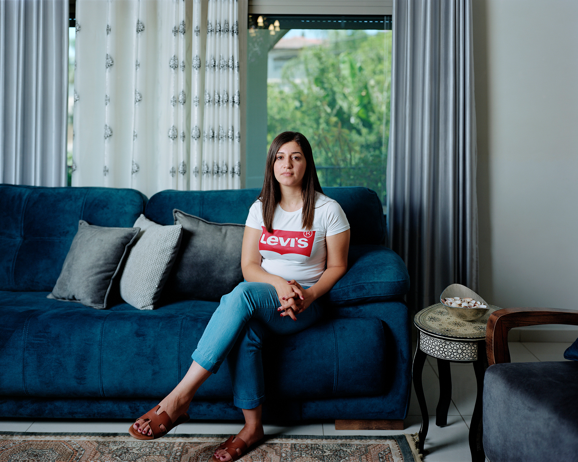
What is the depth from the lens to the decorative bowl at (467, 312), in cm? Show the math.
Edge pixels: (444, 288), (480, 317)
Actual span across the view ≈ 16.5 cm
Span in pixels = sqrt((480 - 444)^2 + (317 - 288)^2) = 46 px
Focal length ≈ 420 px
Depth = focal length * actual span / span in pixels = 420 * 16.5 / 46 = 150.7 cm
